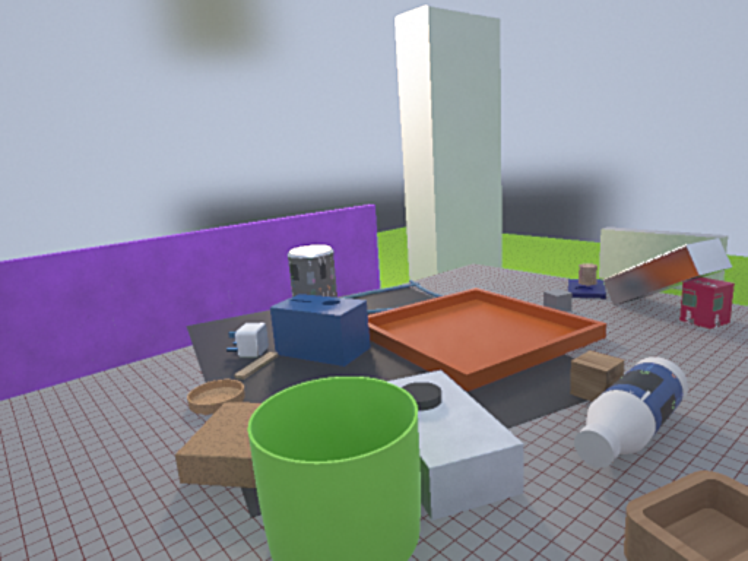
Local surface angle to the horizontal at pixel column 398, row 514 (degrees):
88
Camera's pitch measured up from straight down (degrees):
76
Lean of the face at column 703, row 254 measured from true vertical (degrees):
30
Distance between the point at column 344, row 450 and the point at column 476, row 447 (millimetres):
104
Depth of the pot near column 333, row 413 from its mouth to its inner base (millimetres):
82
